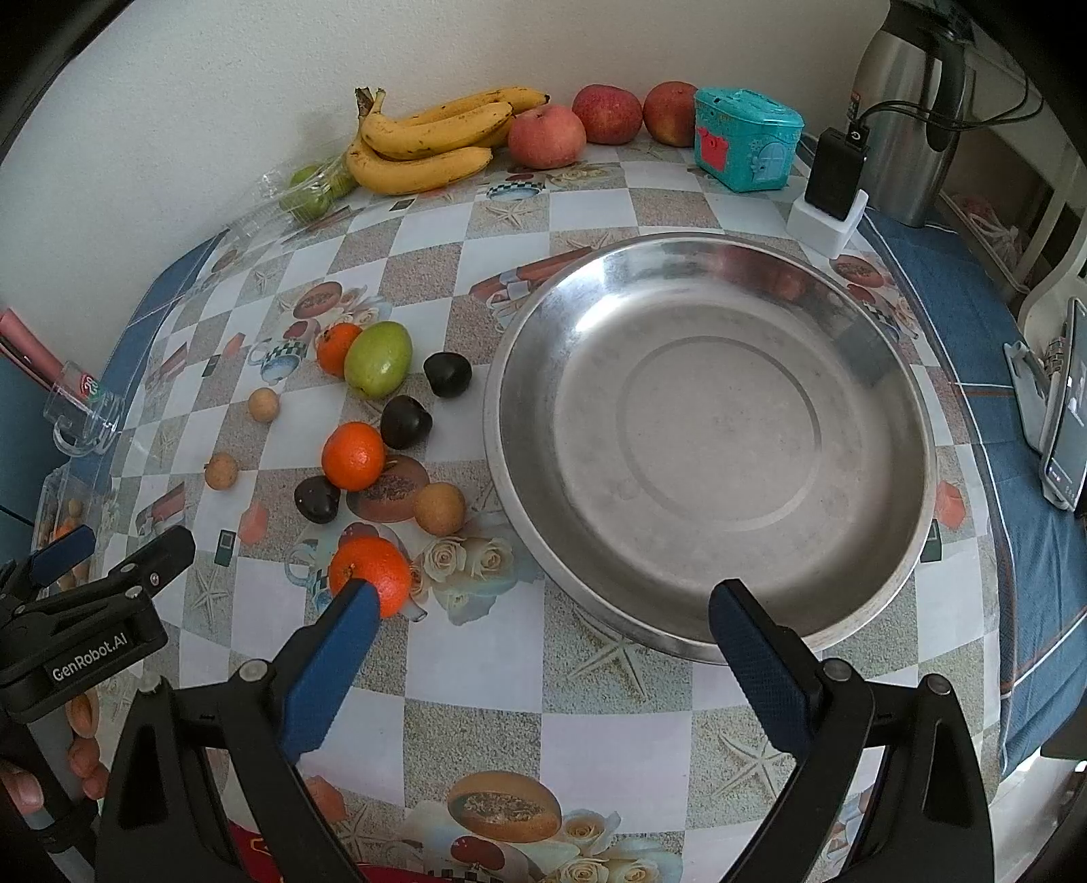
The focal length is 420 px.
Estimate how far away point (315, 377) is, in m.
0.262
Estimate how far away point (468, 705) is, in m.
0.167
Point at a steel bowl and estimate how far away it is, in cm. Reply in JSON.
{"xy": [696, 412], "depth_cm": 20.7}
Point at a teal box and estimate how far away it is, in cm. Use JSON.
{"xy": [745, 136], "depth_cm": 22.4}
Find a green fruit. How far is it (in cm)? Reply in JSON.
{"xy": [379, 356], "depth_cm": 21.5}
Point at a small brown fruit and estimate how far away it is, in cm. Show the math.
Position in the image: (439, 504)
Endpoints: (439, 482), (439, 535)
Size in the image = 535 - 482 = 53 px
Real size ~ 2.5 cm
Distance = focal length * real size / size in the image = 420 * 2.5 / 53 = 19.8 cm
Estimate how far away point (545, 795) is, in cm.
14.4
